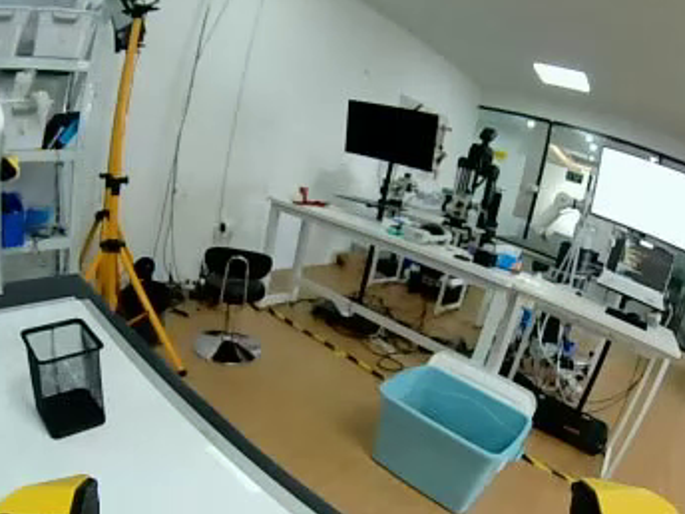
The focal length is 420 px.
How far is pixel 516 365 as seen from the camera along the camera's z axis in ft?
7.82

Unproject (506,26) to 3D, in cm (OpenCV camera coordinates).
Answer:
(152.1, -219.2, 330.2)

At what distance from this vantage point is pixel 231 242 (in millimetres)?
3158

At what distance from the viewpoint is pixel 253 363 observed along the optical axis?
2.08m

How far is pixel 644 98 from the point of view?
353.6cm

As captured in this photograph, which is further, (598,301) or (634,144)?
(634,144)

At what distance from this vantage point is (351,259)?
13.946ft

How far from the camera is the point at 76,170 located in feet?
5.32

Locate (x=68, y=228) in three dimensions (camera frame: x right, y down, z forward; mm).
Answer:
(-1343, -179, 1756)

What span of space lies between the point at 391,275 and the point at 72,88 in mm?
3300

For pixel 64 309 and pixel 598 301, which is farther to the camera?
pixel 598 301

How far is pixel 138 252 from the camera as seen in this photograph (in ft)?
8.38

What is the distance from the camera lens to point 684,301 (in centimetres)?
418.6

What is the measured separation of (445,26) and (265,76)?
204.6cm

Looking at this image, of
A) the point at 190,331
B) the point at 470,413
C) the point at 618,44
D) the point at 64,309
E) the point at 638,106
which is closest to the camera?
the point at 64,309

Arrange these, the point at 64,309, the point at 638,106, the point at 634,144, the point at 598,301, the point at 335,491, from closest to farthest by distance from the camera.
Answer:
the point at 64,309
the point at 335,491
the point at 598,301
the point at 638,106
the point at 634,144

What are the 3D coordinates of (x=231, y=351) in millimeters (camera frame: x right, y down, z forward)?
(-578, 486, 2098)

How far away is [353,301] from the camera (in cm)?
291.8

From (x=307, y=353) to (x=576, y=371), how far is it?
1.84m

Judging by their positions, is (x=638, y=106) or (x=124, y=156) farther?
(x=638, y=106)

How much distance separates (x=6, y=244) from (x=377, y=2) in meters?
3.64

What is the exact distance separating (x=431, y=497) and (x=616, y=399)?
6.833 feet

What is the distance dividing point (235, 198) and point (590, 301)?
2.47m
